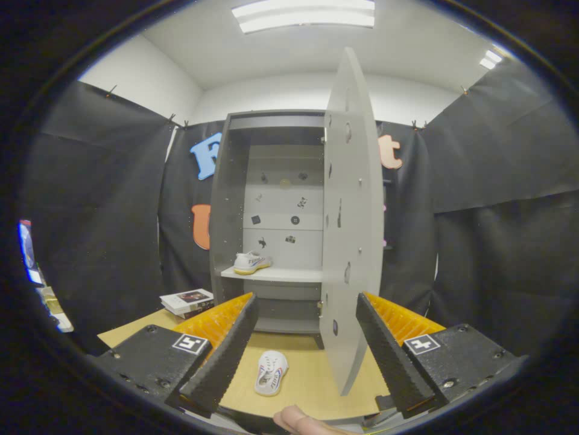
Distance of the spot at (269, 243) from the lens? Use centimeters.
roughly 79.0cm
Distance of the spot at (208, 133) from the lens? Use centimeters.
roughly 106.2cm
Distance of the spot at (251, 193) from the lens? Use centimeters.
roughly 81.5cm
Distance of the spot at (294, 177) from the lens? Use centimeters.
roughly 81.4cm
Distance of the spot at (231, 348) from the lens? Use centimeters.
roughly 7.7cm
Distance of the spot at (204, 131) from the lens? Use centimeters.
roughly 106.1cm
